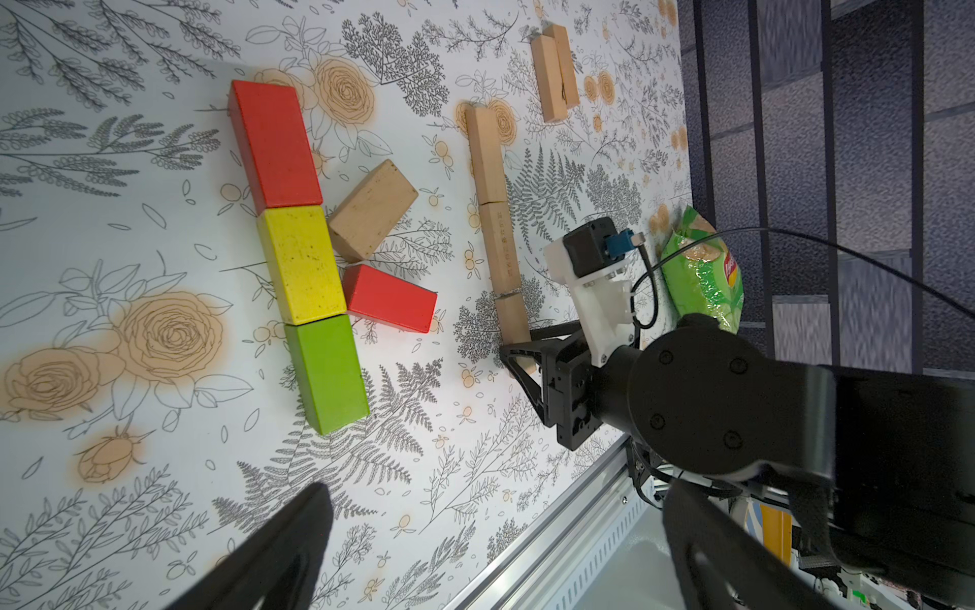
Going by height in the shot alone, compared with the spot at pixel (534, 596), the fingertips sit higher.
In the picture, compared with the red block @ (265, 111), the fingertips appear lower.
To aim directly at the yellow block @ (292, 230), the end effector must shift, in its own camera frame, up.
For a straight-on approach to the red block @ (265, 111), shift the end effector 118 mm to the left and 91 mm up.
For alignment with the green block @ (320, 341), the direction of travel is left.
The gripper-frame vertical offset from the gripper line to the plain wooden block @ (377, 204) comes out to 42 mm up.
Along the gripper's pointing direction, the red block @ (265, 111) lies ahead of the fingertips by 139 mm.
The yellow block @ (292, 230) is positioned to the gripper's left.
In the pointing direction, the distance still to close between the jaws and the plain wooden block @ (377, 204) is 158 mm.
